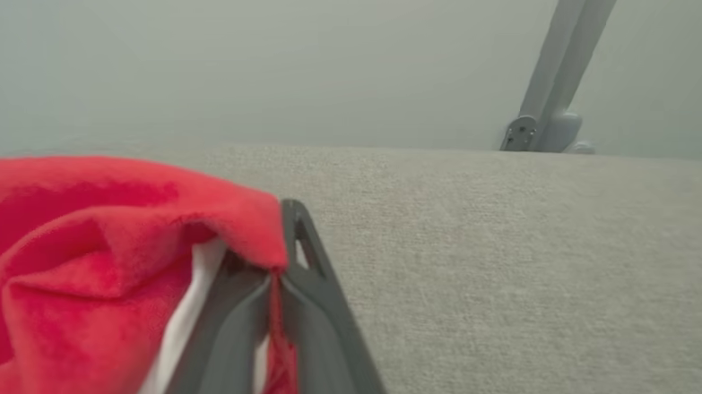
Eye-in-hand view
pixel (514, 233) distance from lens = 24.1 cm.
farther target (pixel (471, 376), pixel (454, 81)) = Pixel (454, 81).
pixel (197, 100)–pixel (514, 233) distance = 42.6 cm.
est. distance pixel (471, 376) to pixel (266, 61) = 43.9 cm.
pixel (363, 76) distance from lens = 54.9 cm.
Euclidean pixel (363, 76)–pixel (567, 311) = 40.3 cm.
depth of pixel (567, 311) = 20.5 cm.
